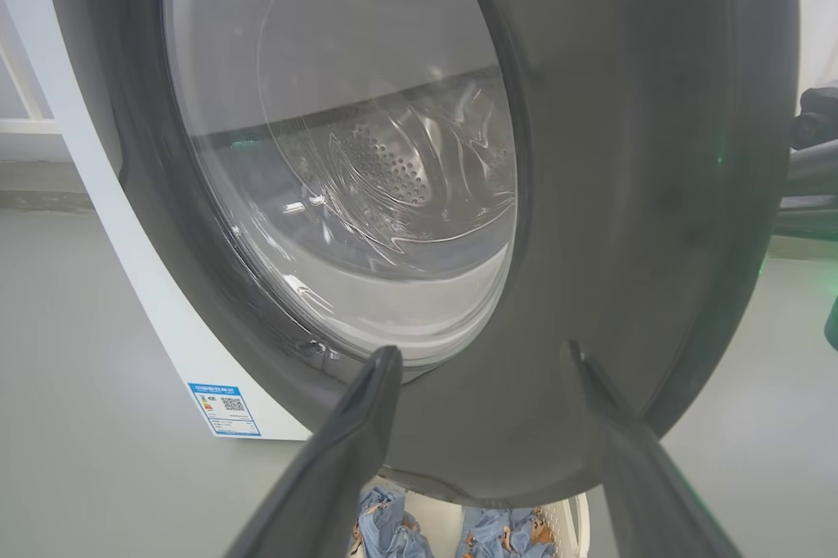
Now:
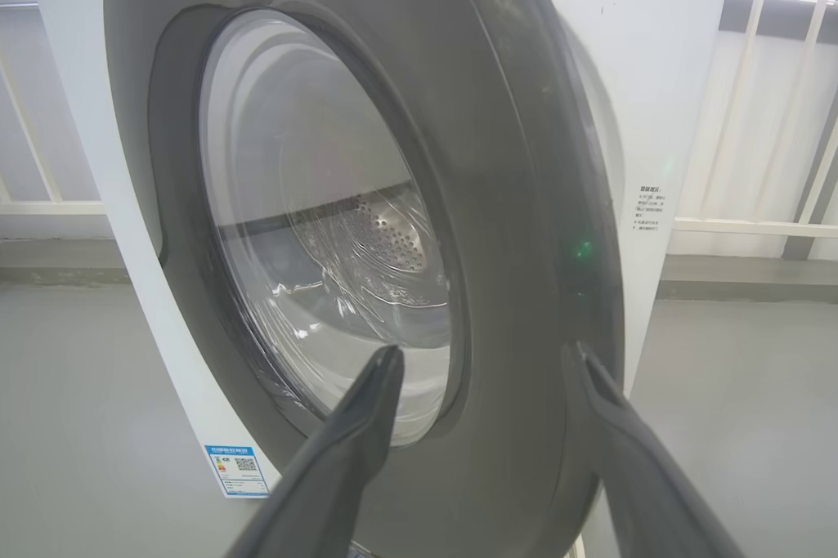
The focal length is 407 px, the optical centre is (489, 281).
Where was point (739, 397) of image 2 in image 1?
[751, 356]
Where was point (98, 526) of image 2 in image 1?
[83, 460]
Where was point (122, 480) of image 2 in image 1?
[108, 414]
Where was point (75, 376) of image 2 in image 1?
[61, 305]
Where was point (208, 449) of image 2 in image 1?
[192, 387]
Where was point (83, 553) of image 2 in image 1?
[67, 487]
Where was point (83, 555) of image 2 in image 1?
[67, 489]
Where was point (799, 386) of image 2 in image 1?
[813, 349]
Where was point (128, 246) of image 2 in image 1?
[82, 157]
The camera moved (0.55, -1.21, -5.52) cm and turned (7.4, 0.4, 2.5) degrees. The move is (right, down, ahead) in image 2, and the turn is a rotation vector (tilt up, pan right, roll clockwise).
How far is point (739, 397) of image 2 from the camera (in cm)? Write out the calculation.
Same point in image 1: (751, 356)
Lens distortion: small
With the camera's turn undone = (751, 356) rotated by (-7.4, -0.4, -2.5) degrees = (759, 400)
Shift in x = 759 - 739 = 20 px
Pixels from centre = 759 - 489 = 270 px
Depth = (focal length * move right - pixels from centre * move ahead) / shift = (407 * 0.55 - 270 * (-5.52)) / 20 = (223.85 - (-1490.4)) / 20 = 1714.25 / 20 = 85.7 cm
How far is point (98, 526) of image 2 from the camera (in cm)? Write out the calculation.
Same point in image 1: (83, 460)
Lens distortion: too large to triangulate
Estimated depth: about 54.7 cm
